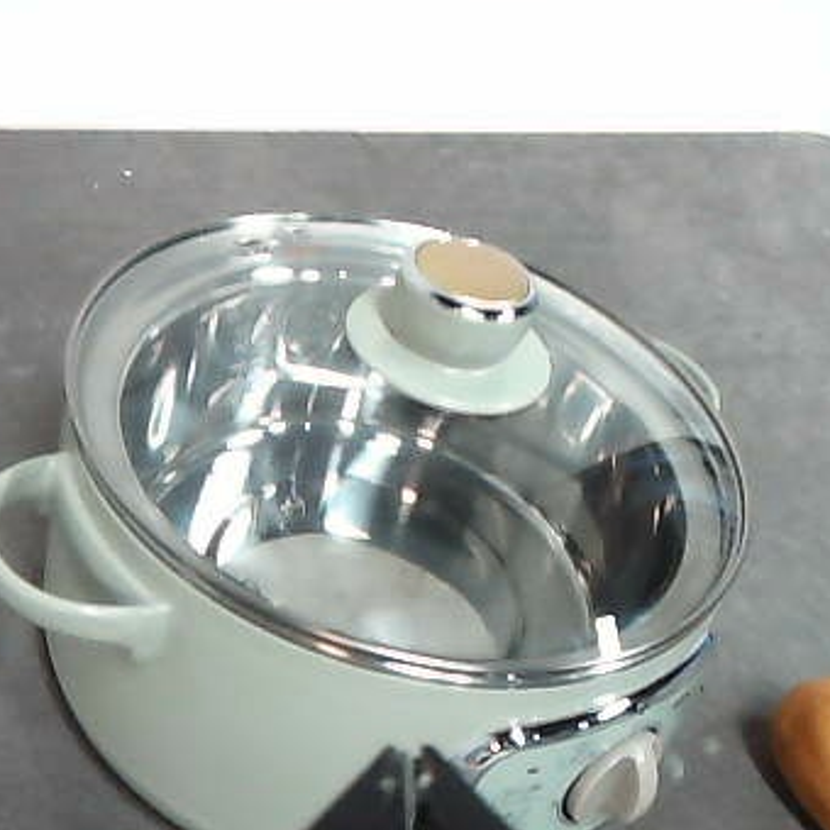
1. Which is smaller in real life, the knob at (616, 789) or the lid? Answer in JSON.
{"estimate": "knob"}
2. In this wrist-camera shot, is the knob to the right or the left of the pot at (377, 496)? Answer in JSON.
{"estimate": "right"}
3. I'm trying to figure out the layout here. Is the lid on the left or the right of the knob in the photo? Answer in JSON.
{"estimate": "left"}
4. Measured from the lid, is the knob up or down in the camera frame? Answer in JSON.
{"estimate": "down"}
